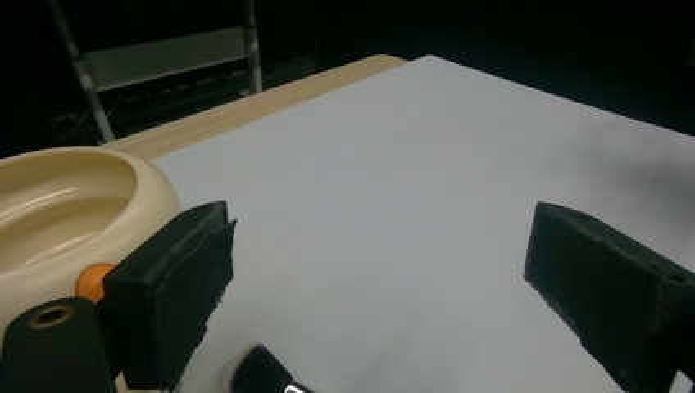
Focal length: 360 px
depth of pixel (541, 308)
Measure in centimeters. I'd estimate 23.3 cm.
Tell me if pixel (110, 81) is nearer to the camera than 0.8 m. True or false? false
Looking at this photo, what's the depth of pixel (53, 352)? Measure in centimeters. About 5.1 cm from the camera.
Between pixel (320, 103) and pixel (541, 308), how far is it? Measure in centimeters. roughly 32.3 cm
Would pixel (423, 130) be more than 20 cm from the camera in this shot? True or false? true
